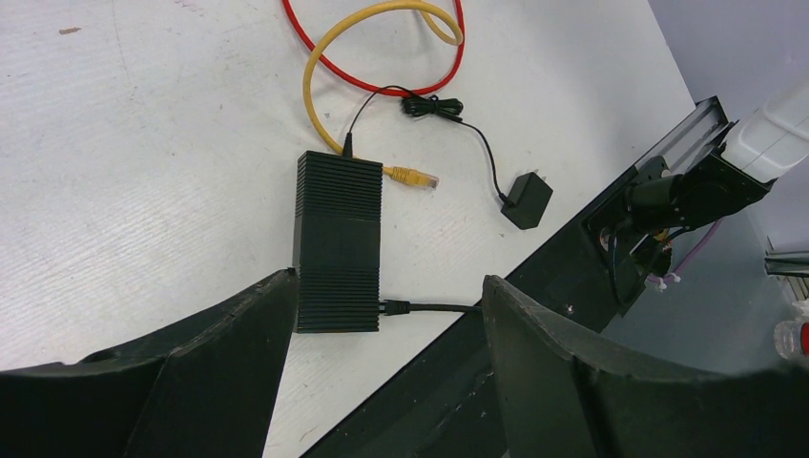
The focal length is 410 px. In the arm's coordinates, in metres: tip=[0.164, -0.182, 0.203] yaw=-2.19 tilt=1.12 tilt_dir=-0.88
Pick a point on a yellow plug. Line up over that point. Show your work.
Yellow plug: pixel (411, 176)
Going straight down, the gripper lands at: (277, 291)
Error right in the picture ~ 0.111 m
Error up in the picture ~ 0.105 m
Picture right, in the arm's axes = (cos(yaw), sin(yaw)) = (cos(-2.19), sin(-2.19)) = (-0.580, -0.814)
Picture up, in the arm's axes = (-sin(yaw), cos(yaw)) = (0.814, -0.580)
Move = error right * picture right + error up * picture up = 0.111 * (-0.580, -0.814) + 0.105 * (0.814, -0.580) = (0.021, -0.151) m
Target = tip + move = (0.164, -0.182) + (0.021, -0.151) = (0.185, -0.333) m
Length of the move = sqrt(0.021**2 + (-0.151)**2) = 0.152 m
Lined up before the move (within 0.02 m)? 0.152 >= 0.02, so no
